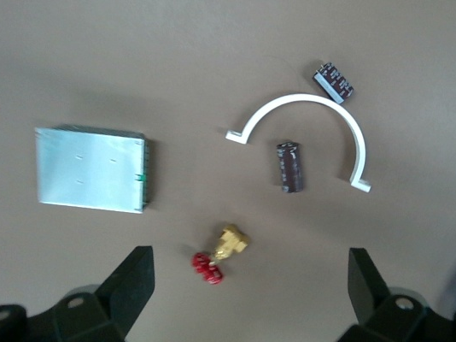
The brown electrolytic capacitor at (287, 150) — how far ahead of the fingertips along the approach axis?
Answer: 26.2 centimeters more.
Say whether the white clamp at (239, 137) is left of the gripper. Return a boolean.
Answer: true
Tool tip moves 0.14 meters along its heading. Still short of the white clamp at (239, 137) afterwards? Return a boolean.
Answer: true
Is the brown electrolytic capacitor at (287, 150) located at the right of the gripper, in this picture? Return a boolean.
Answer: true
